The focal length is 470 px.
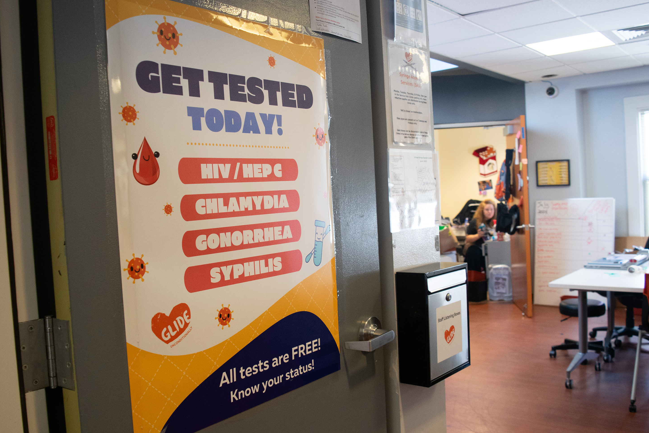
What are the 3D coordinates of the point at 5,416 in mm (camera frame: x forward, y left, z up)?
(765, 524, -328)

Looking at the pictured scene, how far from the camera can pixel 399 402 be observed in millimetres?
1469

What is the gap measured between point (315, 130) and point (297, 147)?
82mm

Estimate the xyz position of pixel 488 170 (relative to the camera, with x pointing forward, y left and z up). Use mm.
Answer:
(9410, -3299, 927)

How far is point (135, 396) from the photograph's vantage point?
0.84 metres

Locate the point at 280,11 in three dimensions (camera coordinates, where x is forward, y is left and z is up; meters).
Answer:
(1.14, 0.11, 0.50)

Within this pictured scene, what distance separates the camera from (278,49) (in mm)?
1118

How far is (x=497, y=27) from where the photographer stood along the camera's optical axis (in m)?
4.16

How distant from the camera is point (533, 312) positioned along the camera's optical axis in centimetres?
594

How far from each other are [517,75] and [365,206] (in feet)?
18.3

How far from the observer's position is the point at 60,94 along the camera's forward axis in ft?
2.52

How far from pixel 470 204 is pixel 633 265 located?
538cm

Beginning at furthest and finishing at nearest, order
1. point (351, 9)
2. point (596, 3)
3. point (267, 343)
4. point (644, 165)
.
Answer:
1. point (644, 165)
2. point (596, 3)
3. point (351, 9)
4. point (267, 343)

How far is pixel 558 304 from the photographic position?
6162mm

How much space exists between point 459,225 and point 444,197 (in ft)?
2.84

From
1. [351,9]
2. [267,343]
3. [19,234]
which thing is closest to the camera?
[19,234]

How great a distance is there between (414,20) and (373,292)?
36.2 inches

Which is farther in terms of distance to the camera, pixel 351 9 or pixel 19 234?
pixel 351 9

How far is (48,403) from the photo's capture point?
2.71 ft

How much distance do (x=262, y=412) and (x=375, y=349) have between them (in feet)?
1.26

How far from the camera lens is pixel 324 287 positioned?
1.22 metres

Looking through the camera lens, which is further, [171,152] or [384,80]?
[384,80]

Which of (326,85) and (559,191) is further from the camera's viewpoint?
(559,191)
